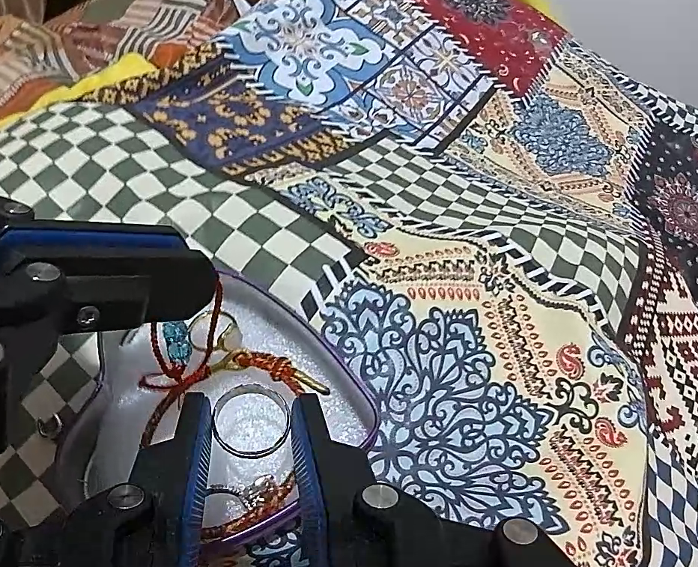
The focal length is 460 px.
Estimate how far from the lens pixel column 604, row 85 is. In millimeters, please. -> 452 millimeters.
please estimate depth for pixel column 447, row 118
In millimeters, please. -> 383 millimeters.
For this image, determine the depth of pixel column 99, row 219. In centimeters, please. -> 19.0 centimeters.
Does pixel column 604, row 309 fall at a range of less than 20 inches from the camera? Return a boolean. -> True
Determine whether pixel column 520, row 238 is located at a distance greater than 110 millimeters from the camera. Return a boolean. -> True
